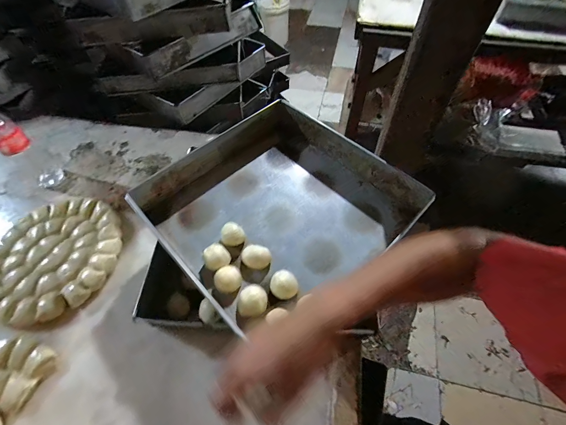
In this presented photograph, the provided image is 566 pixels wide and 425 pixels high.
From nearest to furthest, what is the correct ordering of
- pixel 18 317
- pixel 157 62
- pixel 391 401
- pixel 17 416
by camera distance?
pixel 17 416
pixel 18 317
pixel 157 62
pixel 391 401

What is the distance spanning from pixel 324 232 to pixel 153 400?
1.357ft

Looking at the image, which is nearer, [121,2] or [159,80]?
[121,2]

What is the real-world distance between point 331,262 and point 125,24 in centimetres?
71.8

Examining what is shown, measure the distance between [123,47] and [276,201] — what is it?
55.0 cm

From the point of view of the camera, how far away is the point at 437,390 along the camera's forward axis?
46.46 inches

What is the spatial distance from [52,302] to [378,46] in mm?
1346

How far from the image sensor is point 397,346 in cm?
127.6

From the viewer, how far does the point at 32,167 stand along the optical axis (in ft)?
2.399

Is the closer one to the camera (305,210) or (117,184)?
(305,210)

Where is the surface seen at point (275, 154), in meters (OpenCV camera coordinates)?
(-0.017, -0.139, 0.665)

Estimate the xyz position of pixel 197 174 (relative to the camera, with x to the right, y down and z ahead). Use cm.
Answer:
(-18.8, -8.4, 61.8)

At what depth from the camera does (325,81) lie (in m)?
2.358

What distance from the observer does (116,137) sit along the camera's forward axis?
2.643 feet

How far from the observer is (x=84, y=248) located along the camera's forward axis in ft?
1.996

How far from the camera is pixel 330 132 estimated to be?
615 mm

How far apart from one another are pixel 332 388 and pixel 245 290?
218 millimetres

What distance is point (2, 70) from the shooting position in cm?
115.7

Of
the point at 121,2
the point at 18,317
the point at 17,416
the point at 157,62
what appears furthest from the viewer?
the point at 157,62

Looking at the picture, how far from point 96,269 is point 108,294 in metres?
0.058

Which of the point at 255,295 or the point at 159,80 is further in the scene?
the point at 159,80

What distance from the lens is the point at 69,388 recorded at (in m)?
0.477

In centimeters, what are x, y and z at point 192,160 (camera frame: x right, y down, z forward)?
(-19.2, -11.0, 59.4)
